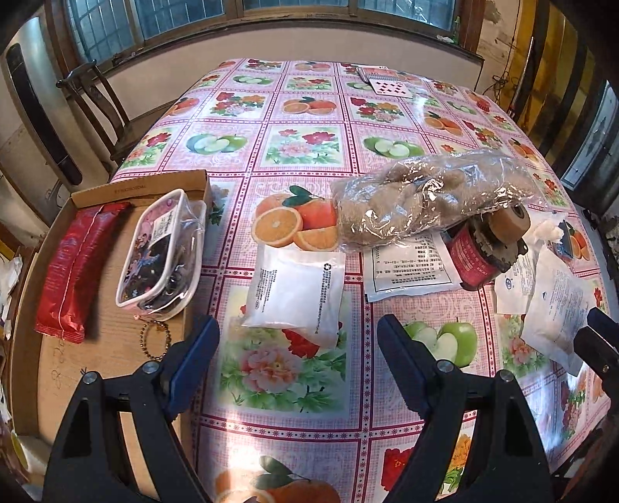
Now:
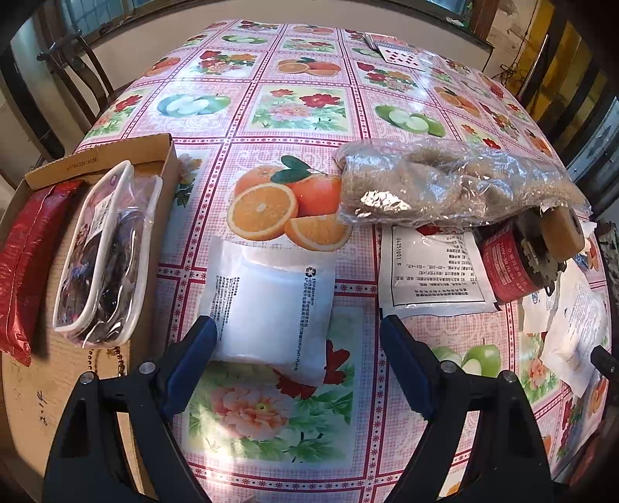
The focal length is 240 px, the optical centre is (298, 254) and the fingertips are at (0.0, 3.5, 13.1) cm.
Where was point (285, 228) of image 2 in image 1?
[294, 238]
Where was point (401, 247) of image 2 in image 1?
[379, 249]
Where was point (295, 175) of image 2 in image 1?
[300, 200]
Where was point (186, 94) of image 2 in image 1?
[210, 134]
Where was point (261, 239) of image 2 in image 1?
[276, 246]
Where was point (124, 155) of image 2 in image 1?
[168, 184]
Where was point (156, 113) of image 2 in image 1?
[186, 150]
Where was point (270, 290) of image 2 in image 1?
[299, 279]
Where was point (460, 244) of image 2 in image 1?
[427, 242]
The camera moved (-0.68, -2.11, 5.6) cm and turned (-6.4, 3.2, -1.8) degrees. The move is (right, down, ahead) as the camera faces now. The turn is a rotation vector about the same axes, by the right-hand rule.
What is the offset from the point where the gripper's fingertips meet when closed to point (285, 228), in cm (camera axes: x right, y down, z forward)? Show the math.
In image 1: (294, 238)
Lens distortion: small
Without the rotation = (294, 238) rotated by (6.4, -3.2, 1.8) degrees = (281, 210)
Parallax in y = 210 − 228 = -18 px
Pixels from centre = 210 − 254 = -44 px
Depth = (focal length × move down − pixels from centre × move ahead) ÷ parallax = (240 × (-2.11) − (-44) × 5.6) ÷ (-18) = (-506.4 − (-246.4)) ÷ (-18) = -260 ÷ (-18) = 14.4 cm
Right of the camera = (x − centre x) × depth ÷ focal length = (285 − 298) × 14.4 ÷ 240 = -0.8 cm
Down from the camera = (y − centre y) × depth ÷ focal length = (228 − 254) × 14.4 ÷ 240 = -1.6 cm
From the fingertips = (right, down, depth) − fingertips = (-0.8, -1.6, 14.4) − (0.0, 3.5, 13.1) = (-0.8, -5.1, 1.3) cm
Is that point where the fingertips would close? no
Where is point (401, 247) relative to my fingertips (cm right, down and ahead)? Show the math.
In image 1: (379, 249)
Lens distortion: too large to triangulate
Depth ≈ 14.2 cm
Right of the camera ≈ 6.5 cm
Down from the camera ≈ -0.4 cm
From the fingertips = (right, down, depth) − fingertips = (6.5, -0.4, 14.2) − (0.0, 3.5, 13.1) = (6.5, -3.9, 1.1) cm
Is that point where the fingertips would close? no
